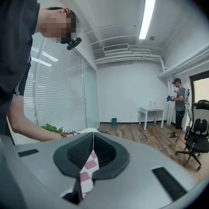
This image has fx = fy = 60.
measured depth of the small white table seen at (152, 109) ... 75 inches
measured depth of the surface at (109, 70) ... 100 inches
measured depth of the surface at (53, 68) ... 22 inches
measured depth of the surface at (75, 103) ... 42 inches
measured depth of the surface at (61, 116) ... 28 inches
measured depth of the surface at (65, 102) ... 32 inches
